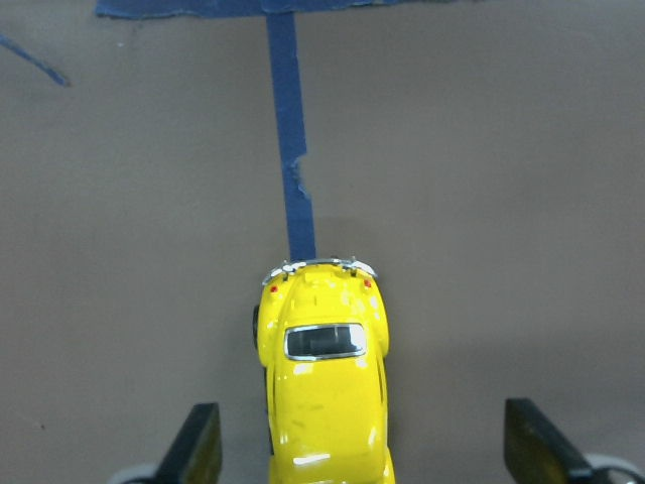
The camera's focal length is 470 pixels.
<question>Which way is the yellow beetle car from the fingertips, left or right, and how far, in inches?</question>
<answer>0.5 inches left</answer>
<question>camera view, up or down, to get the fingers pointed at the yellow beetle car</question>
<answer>up</answer>
